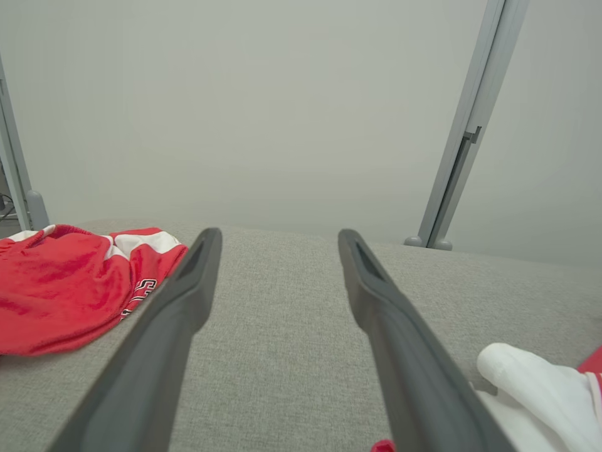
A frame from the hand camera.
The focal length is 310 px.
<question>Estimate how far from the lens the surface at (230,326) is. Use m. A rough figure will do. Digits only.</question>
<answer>0.27</answer>
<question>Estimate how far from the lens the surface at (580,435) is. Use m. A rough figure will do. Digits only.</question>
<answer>0.18</answer>
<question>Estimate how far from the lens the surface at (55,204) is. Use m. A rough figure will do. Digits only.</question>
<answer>0.76</answer>
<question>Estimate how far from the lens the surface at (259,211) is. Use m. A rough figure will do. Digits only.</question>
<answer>0.73</answer>
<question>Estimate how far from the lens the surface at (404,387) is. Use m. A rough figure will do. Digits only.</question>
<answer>0.06</answer>
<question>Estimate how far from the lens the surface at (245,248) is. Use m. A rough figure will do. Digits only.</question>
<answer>0.38</answer>
